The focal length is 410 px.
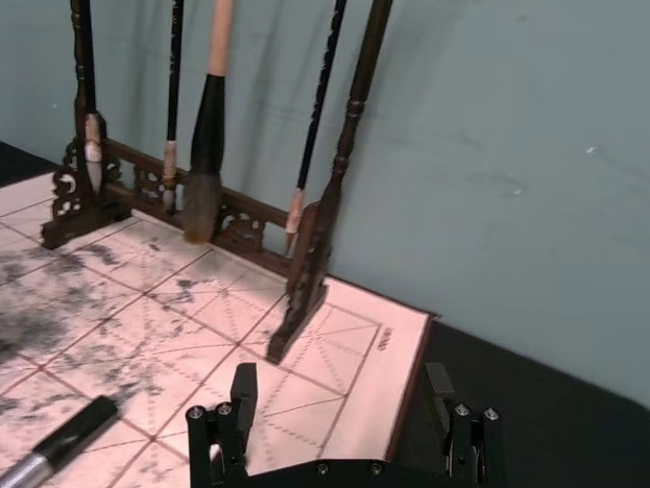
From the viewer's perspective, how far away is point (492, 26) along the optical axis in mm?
328

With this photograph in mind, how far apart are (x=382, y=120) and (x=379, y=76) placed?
0.039 m

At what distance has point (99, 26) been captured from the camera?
1.486 ft

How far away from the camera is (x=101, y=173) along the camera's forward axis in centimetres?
38.7

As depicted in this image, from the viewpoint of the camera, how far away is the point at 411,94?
368mm

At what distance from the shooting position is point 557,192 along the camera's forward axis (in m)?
0.358

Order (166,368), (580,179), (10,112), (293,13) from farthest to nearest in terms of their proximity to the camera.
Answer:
(10,112) > (293,13) > (580,179) > (166,368)

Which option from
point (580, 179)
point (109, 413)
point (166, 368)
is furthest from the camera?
point (580, 179)

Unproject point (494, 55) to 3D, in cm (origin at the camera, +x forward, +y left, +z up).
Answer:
(33.5, -13.8, 15.4)

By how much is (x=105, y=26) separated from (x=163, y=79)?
87 millimetres

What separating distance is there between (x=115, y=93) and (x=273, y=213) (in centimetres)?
29.5

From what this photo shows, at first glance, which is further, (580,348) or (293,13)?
(580,348)

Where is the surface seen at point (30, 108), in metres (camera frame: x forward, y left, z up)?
(0.535, 0.389, 0.179)

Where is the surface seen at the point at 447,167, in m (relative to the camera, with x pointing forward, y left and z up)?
(0.382, -0.113, 0.071)

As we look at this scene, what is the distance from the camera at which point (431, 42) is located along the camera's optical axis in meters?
0.346

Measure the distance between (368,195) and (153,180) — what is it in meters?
0.208

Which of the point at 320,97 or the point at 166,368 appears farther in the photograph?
the point at 166,368

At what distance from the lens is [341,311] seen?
1.345 feet

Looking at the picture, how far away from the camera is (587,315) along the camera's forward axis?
0.389 metres

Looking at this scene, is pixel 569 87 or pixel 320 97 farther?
pixel 569 87

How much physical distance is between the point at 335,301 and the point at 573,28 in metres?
0.305

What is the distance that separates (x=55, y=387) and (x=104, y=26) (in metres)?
0.387

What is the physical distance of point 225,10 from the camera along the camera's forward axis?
26.8 cm
